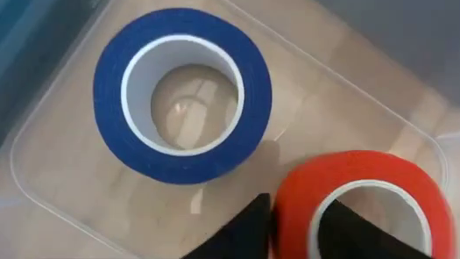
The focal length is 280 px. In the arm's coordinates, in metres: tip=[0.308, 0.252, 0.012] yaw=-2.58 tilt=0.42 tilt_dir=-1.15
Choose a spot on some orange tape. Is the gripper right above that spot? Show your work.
Orange tape: at (339, 168)
Going straight down, the gripper lands at: (291, 206)
Offset right in the image ≈ 0.014 m
Offset up in the image ≈ 0.014 m
Image right, in the arm's axes = (cos(yaw), sin(yaw)) = (cos(-2.58), sin(-2.58)) = (-0.846, -0.533)
Image up, in the arm's axes = (-sin(yaw), cos(yaw)) = (0.533, -0.846)
Move = offset right × image right + offset up × image up = 0.014 × (-0.846, -0.533) + 0.014 × (0.533, -0.846) = (-0.004, -0.019) m
Goal = tip + move = (0.308, 0.252) + (-0.004, -0.019) = (0.304, 0.233) m
Length of the move = √((-0.004)² + (-0.019)²) = 0.019 m
Lined up (within 0.02 m)? 0.019 < 0.02, so yes
